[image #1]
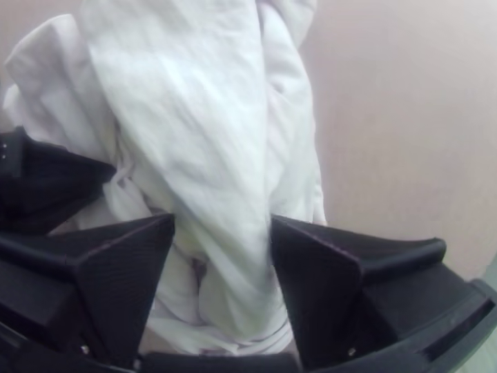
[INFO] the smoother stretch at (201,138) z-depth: 10.3 centimetres
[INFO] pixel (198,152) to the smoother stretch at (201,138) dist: 0.6 centimetres
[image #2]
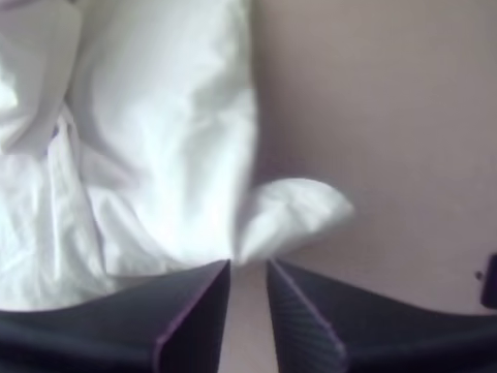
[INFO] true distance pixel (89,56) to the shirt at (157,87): 7.0 centimetres
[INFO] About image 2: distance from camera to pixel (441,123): 24.6 centimetres
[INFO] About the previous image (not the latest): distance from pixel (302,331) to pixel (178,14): 15.6 centimetres
